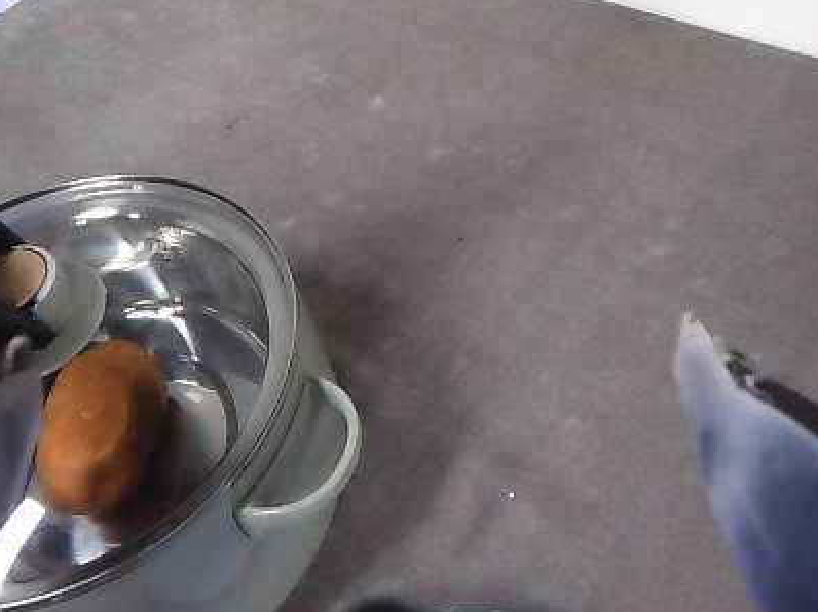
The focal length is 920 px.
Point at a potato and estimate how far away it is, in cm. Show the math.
Location: (103, 426)
Edge pixels: (73, 514), (131, 341)
Apparent span = sqrt((131 - 73)^2 + (514 - 341)^2) = 182 px
True span: about 8.9 cm
Depth = focal length * true span / apparent span = 920 * 8.9 / 182 = 45.0 cm
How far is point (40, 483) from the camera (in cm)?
49.8
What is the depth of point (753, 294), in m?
0.564
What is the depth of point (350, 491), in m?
0.514
